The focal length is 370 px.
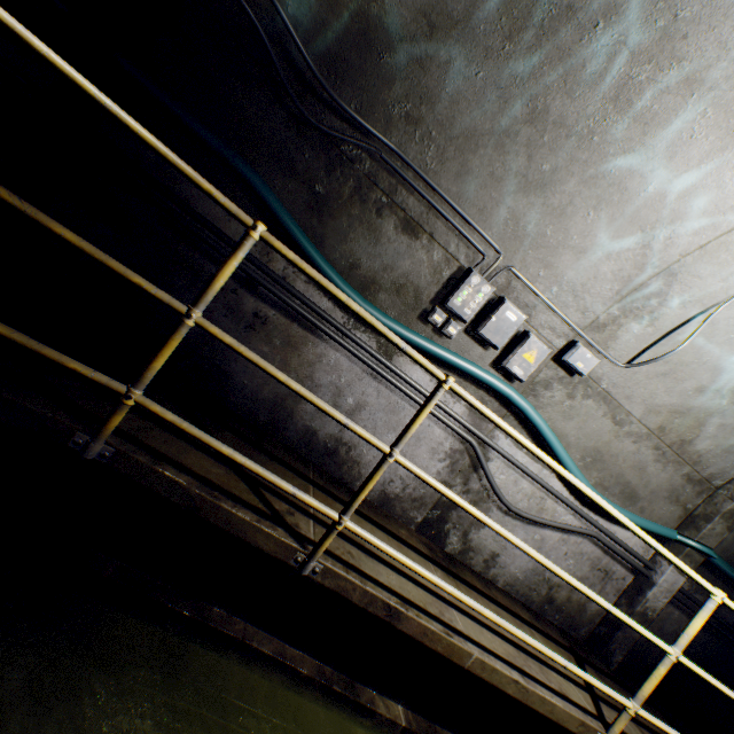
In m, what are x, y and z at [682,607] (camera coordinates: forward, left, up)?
(4.28, -3.68, -2.80)

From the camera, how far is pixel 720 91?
2.23 m

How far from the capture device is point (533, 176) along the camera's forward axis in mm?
2887

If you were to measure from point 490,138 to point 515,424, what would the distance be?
2527 millimetres

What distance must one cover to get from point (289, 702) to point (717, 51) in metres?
4.56

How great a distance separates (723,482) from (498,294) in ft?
10.9

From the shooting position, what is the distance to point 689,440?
3805 millimetres

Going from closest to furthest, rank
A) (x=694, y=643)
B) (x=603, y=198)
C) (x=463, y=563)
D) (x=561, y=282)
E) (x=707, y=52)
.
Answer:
(x=707, y=52), (x=603, y=198), (x=561, y=282), (x=463, y=563), (x=694, y=643)

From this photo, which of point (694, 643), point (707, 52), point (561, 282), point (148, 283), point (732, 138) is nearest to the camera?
point (148, 283)

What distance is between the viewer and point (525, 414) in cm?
350

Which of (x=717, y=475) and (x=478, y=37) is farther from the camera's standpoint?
(x=717, y=475)

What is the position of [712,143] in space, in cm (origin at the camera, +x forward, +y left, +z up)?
(242, -228, 147)

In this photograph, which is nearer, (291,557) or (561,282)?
(291,557)

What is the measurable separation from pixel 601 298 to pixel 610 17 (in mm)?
1944

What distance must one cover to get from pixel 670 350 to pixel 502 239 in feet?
6.28

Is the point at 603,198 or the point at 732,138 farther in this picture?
the point at 603,198

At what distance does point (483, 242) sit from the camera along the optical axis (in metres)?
3.19

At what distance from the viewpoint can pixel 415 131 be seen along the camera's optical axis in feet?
9.31

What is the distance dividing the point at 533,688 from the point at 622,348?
2841mm

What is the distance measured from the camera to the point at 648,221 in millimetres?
2867

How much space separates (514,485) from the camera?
375 cm

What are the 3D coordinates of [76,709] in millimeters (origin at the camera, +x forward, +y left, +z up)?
(1646, 1304, -1535)

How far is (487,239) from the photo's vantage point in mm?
3119
